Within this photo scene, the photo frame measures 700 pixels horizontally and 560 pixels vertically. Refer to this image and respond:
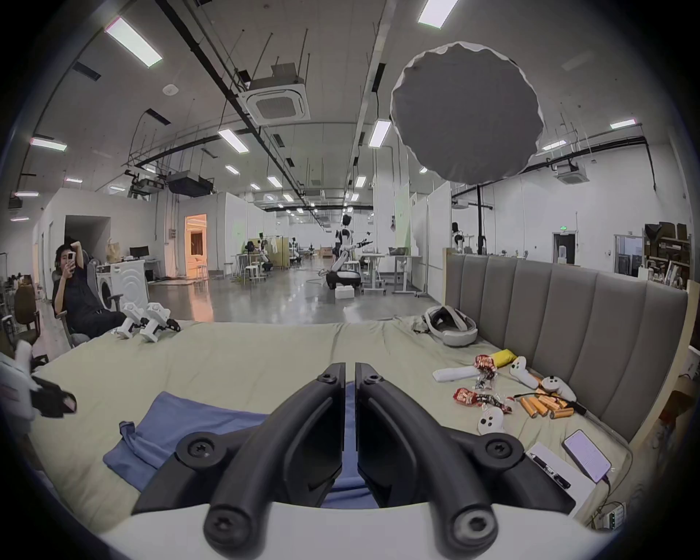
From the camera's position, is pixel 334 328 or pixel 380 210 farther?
pixel 380 210

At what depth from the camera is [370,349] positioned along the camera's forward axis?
29.73 inches

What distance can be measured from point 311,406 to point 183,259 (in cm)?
830.9

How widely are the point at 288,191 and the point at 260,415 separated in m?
8.193

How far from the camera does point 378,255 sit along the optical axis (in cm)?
409.2

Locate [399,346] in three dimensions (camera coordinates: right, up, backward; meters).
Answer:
(0.191, -0.257, -0.763)

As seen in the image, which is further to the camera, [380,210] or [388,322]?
[380,210]

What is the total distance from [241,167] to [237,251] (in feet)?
10.311

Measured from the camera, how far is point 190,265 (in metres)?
5.962

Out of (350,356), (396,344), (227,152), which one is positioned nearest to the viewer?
(350,356)

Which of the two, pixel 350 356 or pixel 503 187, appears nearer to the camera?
pixel 350 356

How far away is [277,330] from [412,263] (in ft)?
12.698

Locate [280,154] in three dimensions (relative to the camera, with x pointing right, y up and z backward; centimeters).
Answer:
(-256.7, 464.5, -644.6)

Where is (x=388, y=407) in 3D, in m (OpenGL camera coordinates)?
(0.015, -0.048, -0.068)

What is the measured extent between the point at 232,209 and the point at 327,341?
741.2cm

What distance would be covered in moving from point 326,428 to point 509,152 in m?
1.326

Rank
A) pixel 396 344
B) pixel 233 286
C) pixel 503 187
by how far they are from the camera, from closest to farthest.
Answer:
pixel 396 344 < pixel 233 286 < pixel 503 187

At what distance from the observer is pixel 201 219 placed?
6.046m

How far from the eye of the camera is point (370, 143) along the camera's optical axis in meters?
4.406

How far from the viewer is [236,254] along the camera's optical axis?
6394 millimetres

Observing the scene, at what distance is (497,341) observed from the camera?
651mm

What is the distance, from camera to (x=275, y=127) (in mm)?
5199

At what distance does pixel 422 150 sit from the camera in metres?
0.985
